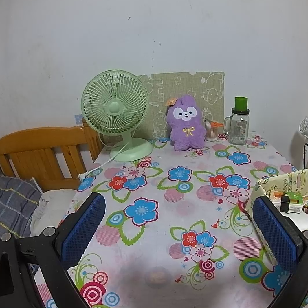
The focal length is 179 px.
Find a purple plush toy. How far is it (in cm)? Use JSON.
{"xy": [186, 123], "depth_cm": 66.6}
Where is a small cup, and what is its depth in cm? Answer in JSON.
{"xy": [211, 132], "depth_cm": 72.8}
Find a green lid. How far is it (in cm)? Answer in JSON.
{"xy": [240, 104], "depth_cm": 63.6}
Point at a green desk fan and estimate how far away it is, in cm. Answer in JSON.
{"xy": [118, 118], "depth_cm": 52.4}
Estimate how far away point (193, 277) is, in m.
0.245
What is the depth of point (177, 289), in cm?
22.3
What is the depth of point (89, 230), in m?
0.085
